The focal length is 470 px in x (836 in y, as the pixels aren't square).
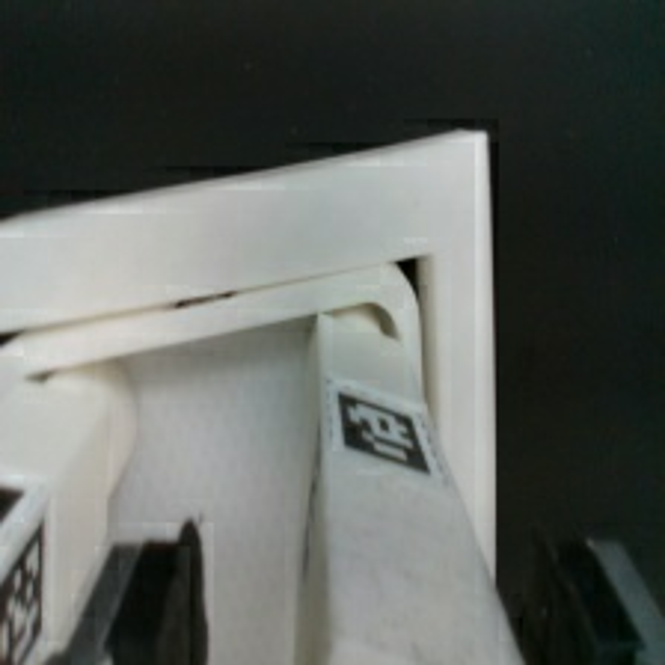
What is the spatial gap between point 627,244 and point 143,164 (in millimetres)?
193

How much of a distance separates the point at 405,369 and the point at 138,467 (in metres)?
0.11

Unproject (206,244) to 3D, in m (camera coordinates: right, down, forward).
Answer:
(-0.044, -0.015, 0.157)

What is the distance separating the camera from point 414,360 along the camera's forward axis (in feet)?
0.54

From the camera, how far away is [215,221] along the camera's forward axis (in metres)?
0.16

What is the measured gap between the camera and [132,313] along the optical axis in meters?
0.16

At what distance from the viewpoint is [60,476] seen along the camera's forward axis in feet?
0.45

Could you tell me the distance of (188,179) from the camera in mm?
179

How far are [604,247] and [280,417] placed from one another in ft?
0.45

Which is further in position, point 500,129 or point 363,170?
point 500,129

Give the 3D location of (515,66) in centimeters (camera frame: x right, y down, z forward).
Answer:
(6.8, -5.6, 18.1)

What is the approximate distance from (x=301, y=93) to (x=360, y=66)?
0.076ft

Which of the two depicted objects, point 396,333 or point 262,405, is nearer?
point 396,333

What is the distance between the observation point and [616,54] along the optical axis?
18.2 cm

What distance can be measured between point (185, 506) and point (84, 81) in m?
0.10

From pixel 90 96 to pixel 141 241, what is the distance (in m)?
0.04

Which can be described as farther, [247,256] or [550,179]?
[550,179]

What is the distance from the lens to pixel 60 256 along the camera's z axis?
0.509 feet

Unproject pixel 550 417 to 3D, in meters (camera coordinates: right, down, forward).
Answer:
(0.091, 0.022, 0.200)

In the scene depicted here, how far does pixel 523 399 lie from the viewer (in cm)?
19.9

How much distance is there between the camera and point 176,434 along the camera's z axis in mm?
191
